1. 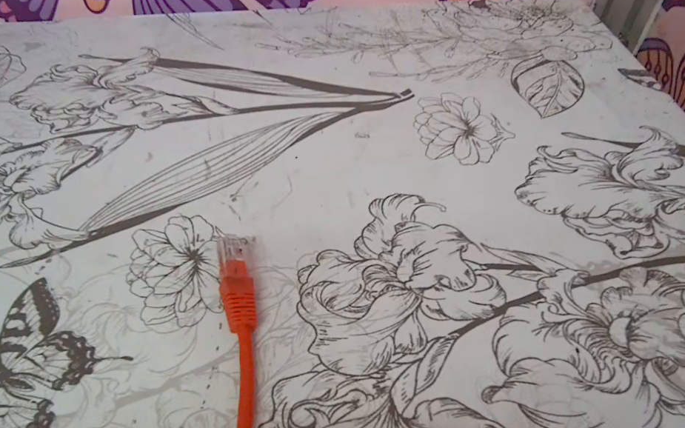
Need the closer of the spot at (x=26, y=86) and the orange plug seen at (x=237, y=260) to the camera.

orange plug seen at (x=237, y=260)

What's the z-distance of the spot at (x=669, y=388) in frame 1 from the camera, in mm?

198

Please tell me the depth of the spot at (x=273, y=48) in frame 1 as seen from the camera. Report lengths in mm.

369

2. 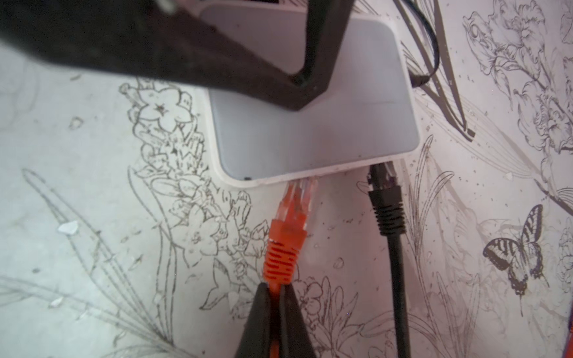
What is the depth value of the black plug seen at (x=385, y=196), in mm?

109

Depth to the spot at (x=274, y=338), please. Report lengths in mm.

80

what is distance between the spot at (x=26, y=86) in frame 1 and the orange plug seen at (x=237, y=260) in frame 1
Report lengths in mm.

216

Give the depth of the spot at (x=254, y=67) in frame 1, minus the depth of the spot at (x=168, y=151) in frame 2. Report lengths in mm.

260

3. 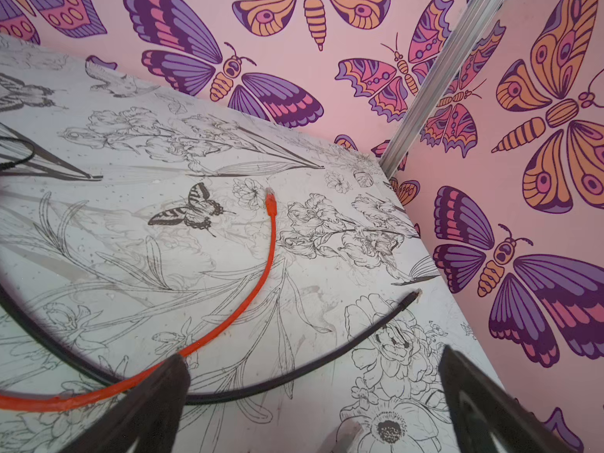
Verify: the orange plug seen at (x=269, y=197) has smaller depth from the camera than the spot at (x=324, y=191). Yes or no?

yes

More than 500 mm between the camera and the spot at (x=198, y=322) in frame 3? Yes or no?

no

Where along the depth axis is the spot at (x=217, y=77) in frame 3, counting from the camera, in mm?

503

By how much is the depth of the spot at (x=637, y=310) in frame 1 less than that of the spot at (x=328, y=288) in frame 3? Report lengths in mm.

80

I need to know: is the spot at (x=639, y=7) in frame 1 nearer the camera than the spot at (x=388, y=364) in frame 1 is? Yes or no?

no

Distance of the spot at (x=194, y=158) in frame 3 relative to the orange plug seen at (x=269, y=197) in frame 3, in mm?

124

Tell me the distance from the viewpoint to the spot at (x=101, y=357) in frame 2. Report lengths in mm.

81

